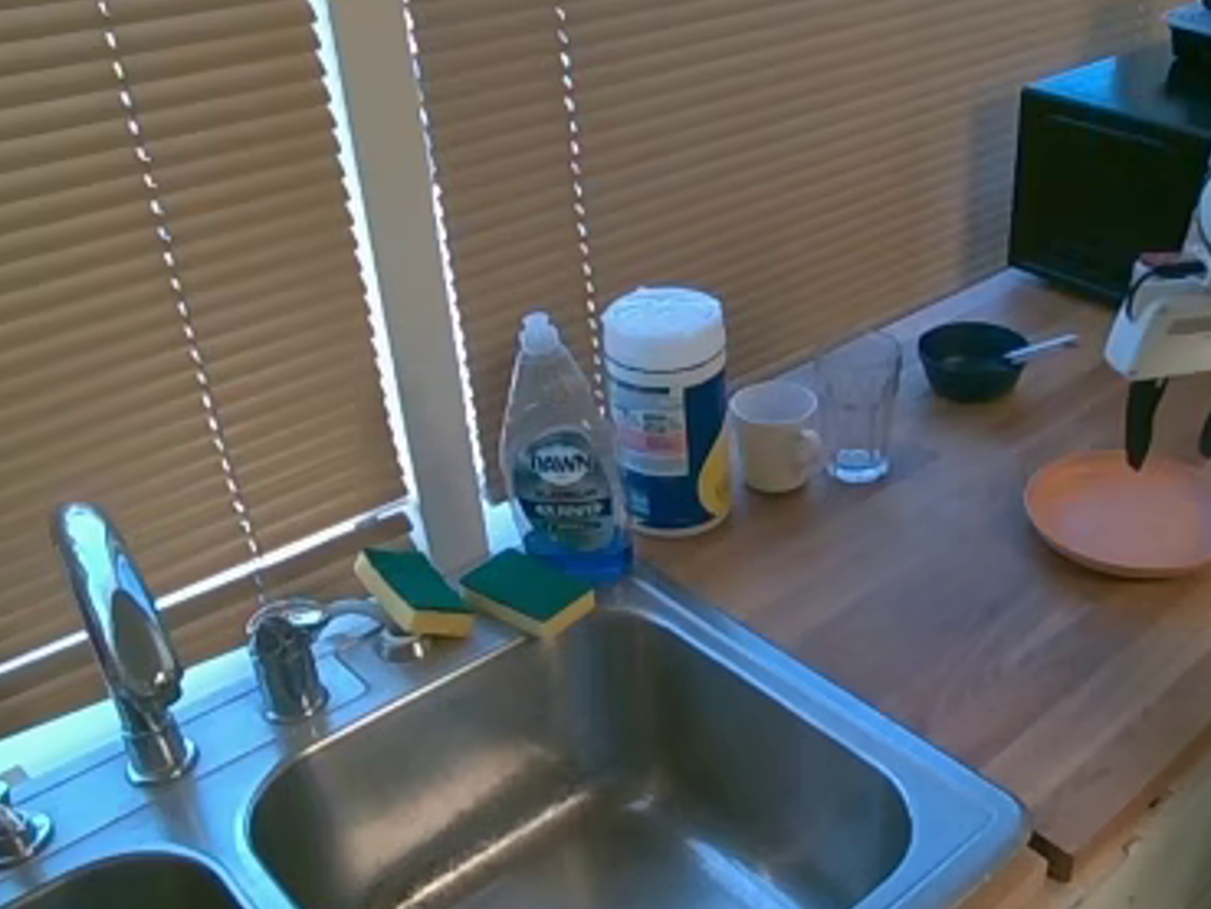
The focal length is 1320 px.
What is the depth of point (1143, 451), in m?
1.138
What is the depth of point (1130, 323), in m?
1.059
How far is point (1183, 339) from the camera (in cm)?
107.5
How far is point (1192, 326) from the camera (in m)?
1.075
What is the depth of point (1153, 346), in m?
1.064
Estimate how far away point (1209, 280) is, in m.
1.054
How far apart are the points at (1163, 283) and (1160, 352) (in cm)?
5.7
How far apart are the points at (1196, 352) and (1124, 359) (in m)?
0.070
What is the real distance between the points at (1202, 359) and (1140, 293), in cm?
9.6
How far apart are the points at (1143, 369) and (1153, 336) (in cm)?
3.0
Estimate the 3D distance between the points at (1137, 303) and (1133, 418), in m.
0.124
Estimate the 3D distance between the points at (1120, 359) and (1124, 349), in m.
0.009
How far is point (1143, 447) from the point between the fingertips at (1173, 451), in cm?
5.3
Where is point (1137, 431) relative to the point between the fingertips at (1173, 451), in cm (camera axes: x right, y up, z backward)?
-4.3, 1.7, 3.9
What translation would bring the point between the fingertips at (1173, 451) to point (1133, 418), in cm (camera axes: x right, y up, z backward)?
-4.6, 2.8, 4.0
